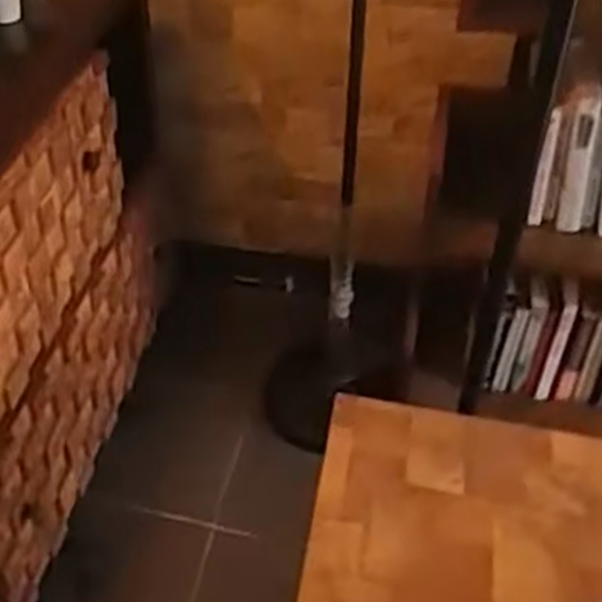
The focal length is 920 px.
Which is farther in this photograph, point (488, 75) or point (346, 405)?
point (488, 75)

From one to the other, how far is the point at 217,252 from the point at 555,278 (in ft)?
2.657

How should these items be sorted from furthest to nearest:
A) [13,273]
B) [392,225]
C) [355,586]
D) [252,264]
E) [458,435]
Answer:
1. [252,264]
2. [392,225]
3. [13,273]
4. [458,435]
5. [355,586]

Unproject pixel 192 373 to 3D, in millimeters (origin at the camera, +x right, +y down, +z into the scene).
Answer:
(-226, 147, 1891)

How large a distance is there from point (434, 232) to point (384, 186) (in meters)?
0.329

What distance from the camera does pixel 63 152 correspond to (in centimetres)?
129.5

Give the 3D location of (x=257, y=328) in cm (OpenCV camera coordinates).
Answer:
(-9.1, 5.4, 187.2)

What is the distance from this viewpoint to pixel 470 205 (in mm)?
1501

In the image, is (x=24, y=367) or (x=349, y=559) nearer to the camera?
(x=349, y=559)

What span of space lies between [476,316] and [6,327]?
0.817 metres

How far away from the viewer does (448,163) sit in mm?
1535

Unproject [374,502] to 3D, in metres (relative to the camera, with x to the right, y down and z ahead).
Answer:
(0.059, 0.170, 0.815)

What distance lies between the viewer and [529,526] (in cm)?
79.7

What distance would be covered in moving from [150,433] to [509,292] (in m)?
0.793

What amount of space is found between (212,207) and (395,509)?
1258 mm

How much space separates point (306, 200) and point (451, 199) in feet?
1.423

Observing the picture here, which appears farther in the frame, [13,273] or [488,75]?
[488,75]

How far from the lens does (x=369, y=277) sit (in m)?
1.763

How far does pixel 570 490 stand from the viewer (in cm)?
84.7

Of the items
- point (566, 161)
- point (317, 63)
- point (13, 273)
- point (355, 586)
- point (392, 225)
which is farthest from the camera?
point (317, 63)

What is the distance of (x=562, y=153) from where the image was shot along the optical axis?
139.4 centimetres

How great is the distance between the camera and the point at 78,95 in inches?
51.35

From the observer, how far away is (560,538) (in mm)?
794
